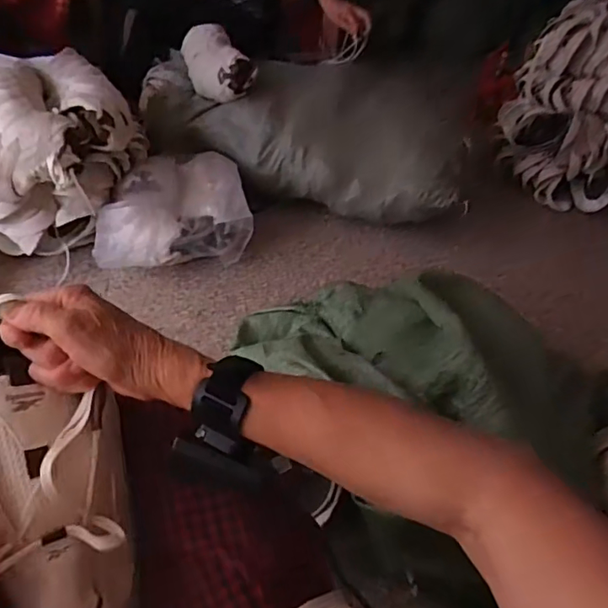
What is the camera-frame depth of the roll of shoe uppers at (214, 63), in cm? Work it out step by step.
Opposite edges: (187, 33), (241, 96)
Physical size across the line of sight ≈ 23.4 cm
Apparent size = sqrt((241 - 187)^2 + (96 - 33)^2) = 83 px
Focal length ≈ 520 px
Distance from the camera = focal length * physical size / apparent size = 520 * 23.4 / 83 = 146.6 cm
